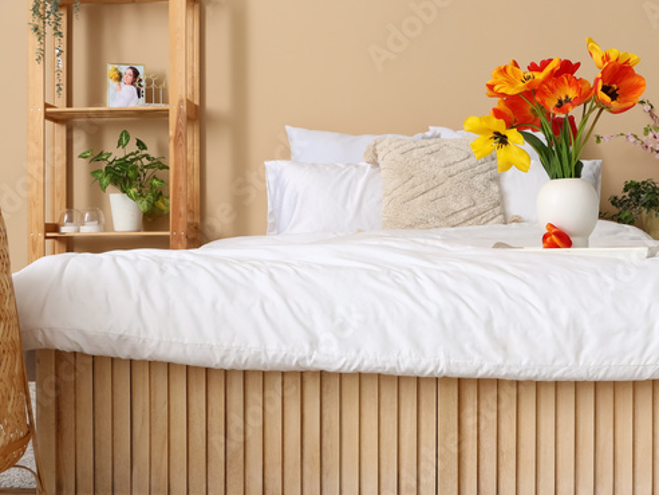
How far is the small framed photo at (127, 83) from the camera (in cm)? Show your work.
Edges: (126, 64), (126, 107)
Real size ≈ 17.1 cm
Size in pixels = 107 - 64 = 43 px
Focal length ≈ 860 px
Distance = focal length × real size / size in pixels = 860 × 17.1 / 43 = 342.0 cm
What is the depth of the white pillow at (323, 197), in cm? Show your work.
Edges: (267, 197), (382, 195)
Real size ≈ 39.5 cm
Size in pixels = √((382 - 267)² + (197 - 195)²) = 115 px
Distance = focal length × real size / size in pixels = 860 × 39.5 / 115 = 295.4 cm
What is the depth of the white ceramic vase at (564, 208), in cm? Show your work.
Edges: (572, 178), (573, 247)
Real size ≈ 14.9 cm
Size in pixels = √((573 - 572)² + (247 - 178)²) = 69 px
Distance = focal length × real size / size in pixels = 860 × 14.9 / 69 = 185.7 cm
